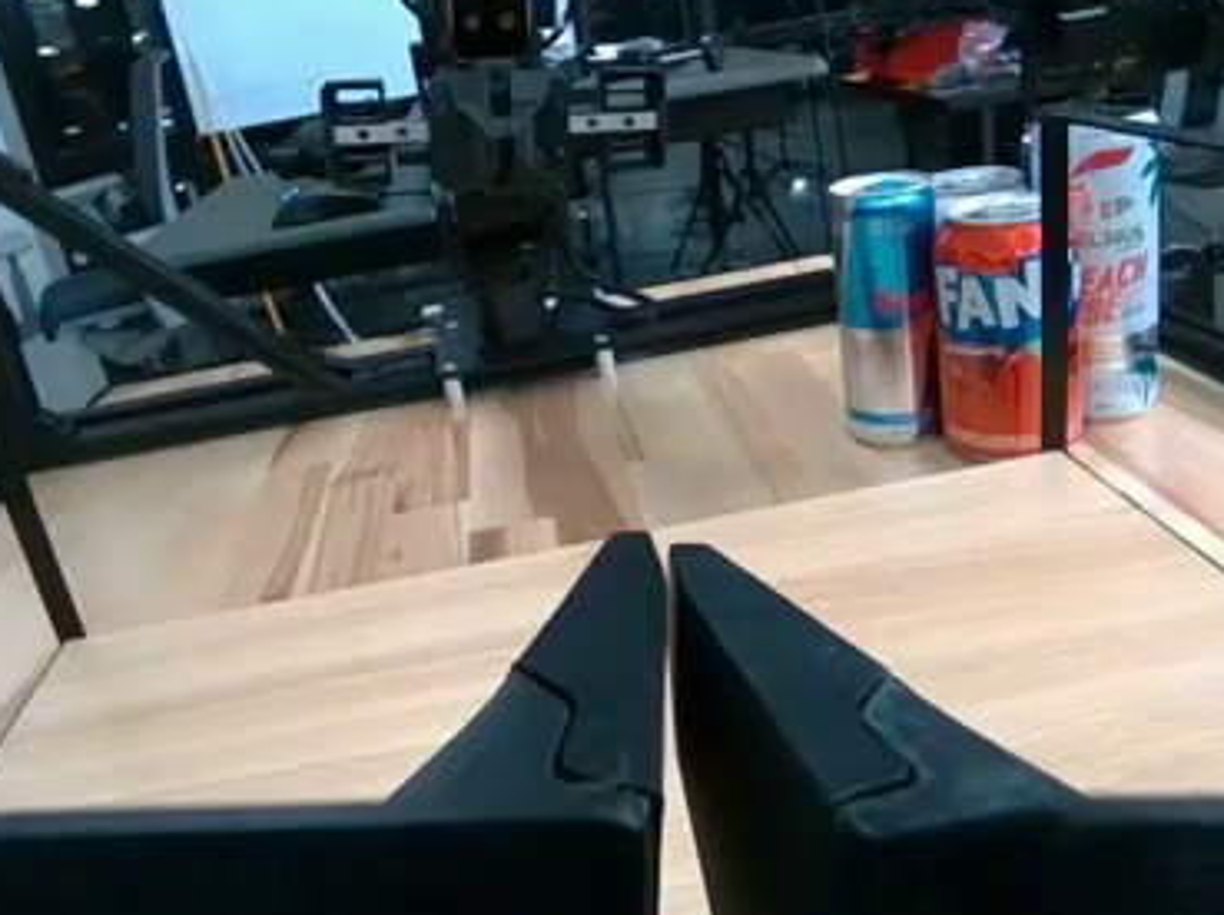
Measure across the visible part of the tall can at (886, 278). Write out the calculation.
True size ≈ 14.0 cm
Opposite edges: (880, 177), (897, 445)
Size in pixels = √((897 − 880)² + (445 − 177)²) = 269 px
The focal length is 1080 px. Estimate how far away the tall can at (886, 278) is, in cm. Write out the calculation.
Distance = focal length × true size ÷ size in pixels = 1080 × 14.0 ÷ 269 = 56.2 cm
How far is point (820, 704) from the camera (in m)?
0.070
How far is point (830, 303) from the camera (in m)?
0.791
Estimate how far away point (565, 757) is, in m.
0.063
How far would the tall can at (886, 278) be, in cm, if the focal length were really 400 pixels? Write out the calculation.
Distance = focal length × true size ÷ size in pixels = 400 × 14.0 ÷ 269 = 20.8 cm
